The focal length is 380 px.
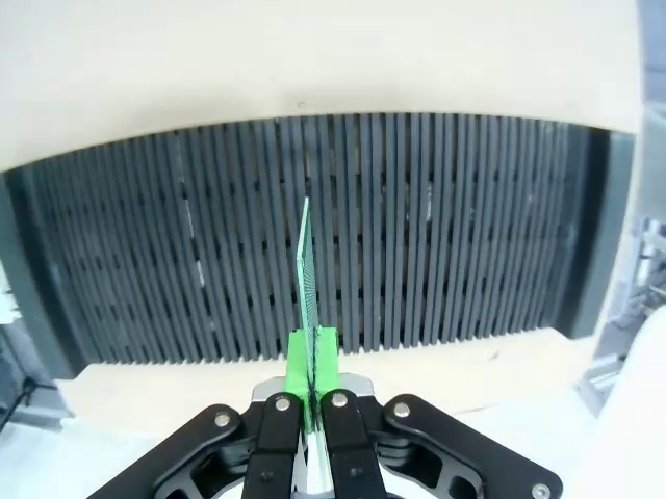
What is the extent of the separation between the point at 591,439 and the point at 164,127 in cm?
68.9

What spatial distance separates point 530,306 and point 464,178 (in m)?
0.128

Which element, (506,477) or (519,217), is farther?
(519,217)

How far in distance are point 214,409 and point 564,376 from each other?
404 millimetres

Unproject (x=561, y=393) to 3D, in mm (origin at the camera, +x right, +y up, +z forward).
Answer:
(267, -159, 369)

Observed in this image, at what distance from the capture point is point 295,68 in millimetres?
217

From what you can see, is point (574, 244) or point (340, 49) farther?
point (574, 244)

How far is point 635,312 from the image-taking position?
139.7 centimetres

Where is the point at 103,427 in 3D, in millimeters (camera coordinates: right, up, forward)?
(-255, -186, 331)

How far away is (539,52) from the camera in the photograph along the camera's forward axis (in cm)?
21.9

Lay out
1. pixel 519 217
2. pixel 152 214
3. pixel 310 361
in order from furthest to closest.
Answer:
pixel 519 217 → pixel 152 214 → pixel 310 361

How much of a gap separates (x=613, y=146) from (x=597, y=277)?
0.104 meters

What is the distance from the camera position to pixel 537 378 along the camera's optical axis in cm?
35.2

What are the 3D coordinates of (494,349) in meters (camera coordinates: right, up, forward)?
(0.150, -0.085, 0.326)

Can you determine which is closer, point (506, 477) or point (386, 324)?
point (506, 477)

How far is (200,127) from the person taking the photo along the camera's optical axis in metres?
0.210

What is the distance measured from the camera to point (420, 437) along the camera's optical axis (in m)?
0.088

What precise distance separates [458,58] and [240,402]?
1.083 feet

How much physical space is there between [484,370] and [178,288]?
0.283m

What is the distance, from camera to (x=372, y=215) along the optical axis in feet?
0.789

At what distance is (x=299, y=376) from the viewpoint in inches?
4.59

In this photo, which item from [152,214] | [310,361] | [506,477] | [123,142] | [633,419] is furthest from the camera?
[633,419]

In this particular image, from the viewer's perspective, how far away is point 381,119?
21.6 centimetres
